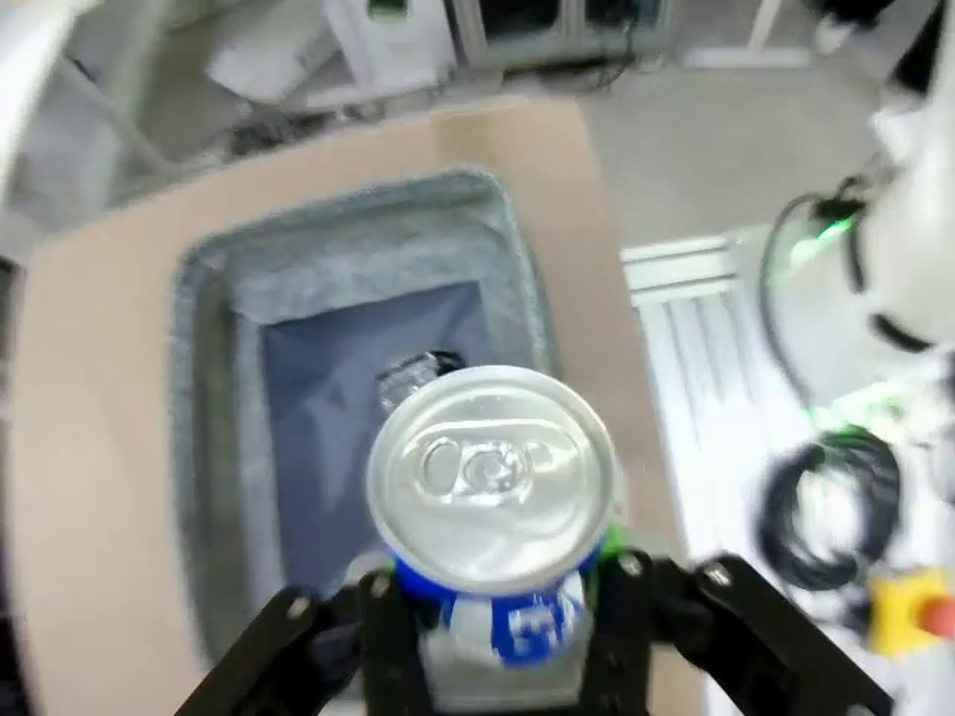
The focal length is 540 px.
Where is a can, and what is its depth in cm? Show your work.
Position in the image: (493, 466)
Edges: (367, 474), (602, 542)
Size in pixels = √((602 - 367)² + (542 - 474)²) = 245 px
Real size ≈ 4.9 cm
Distance from the camera = focal length × real size / size in pixels = 540 × 4.9 / 245 = 10.8 cm
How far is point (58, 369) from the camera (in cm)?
40.5
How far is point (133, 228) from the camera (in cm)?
43.0
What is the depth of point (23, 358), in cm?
41.7
